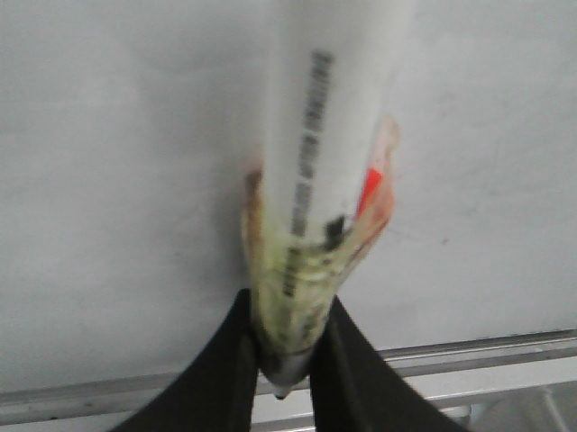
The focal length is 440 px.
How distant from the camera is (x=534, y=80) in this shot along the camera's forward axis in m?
0.083

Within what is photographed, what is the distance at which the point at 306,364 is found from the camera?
101mm

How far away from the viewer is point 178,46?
6.8 cm

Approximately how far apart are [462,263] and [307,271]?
7.5cm

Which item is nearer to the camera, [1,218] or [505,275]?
[1,218]

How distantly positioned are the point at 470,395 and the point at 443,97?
0.187 meters

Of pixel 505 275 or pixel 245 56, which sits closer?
pixel 245 56

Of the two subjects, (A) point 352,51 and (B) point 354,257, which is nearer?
(A) point 352,51

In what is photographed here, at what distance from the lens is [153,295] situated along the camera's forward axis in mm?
122

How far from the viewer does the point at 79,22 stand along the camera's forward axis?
0.065m

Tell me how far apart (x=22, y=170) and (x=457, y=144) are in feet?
0.282

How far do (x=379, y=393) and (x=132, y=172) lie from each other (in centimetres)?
6.0

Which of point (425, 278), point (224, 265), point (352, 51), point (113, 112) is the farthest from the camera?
point (425, 278)

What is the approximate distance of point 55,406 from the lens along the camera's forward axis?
164mm

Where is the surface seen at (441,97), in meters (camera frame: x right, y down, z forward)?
(0.028, -0.019, 0.083)

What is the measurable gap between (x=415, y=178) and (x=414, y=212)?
0.042 ft

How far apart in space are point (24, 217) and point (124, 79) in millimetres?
43

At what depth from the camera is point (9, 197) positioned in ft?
0.292

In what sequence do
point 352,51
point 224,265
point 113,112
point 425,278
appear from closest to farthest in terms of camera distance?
point 352,51, point 113,112, point 224,265, point 425,278

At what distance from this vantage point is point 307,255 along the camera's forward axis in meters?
0.070

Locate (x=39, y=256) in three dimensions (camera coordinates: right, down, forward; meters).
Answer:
(-0.058, 0.014, 0.104)

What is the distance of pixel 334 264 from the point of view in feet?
0.240

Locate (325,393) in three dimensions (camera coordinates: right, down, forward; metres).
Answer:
(0.007, 0.039, 0.090)
